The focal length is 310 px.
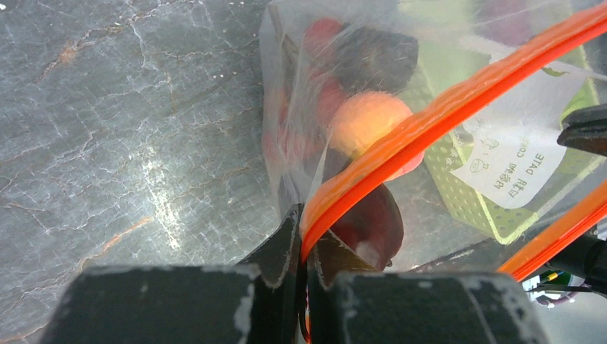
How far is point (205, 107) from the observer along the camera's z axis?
317 millimetres

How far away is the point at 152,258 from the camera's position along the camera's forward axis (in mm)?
318

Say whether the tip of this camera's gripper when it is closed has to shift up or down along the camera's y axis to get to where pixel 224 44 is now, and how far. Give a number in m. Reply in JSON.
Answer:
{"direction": "up", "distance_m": 0.150}

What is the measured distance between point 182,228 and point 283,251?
0.27 metres

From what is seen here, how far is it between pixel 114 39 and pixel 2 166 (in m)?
0.15

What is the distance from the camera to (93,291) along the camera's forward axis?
3.2cm

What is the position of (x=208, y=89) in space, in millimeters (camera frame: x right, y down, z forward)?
(-102, -85, 316)

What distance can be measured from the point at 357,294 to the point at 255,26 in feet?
1.11

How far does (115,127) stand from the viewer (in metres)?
0.29

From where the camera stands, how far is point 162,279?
33 mm

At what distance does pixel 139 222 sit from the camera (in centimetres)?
31.1

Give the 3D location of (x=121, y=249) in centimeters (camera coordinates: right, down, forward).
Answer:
(-18.8, 7.6, 30.8)

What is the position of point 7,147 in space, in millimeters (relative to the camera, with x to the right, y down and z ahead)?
(-266, -23, 271)

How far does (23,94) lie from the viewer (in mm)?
270

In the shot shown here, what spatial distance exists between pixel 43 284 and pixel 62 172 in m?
0.11

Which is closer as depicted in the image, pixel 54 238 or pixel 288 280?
pixel 288 280

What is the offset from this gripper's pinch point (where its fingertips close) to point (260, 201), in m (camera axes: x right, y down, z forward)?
(-0.052, 0.014, 0.197)

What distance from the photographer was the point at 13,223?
0.28 meters

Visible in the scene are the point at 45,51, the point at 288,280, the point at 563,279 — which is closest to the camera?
the point at 288,280

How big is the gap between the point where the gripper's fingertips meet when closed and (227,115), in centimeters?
20.9

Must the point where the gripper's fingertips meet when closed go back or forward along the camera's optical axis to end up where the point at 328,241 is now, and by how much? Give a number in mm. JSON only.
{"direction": "back", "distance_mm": 49}

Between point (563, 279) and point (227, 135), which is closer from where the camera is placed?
point (227, 135)

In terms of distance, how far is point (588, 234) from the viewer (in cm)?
46.3

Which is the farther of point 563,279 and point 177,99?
point 563,279

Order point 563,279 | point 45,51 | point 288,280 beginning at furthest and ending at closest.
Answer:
point 563,279
point 45,51
point 288,280

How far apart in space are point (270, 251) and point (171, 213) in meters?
0.26

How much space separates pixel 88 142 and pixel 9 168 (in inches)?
2.60
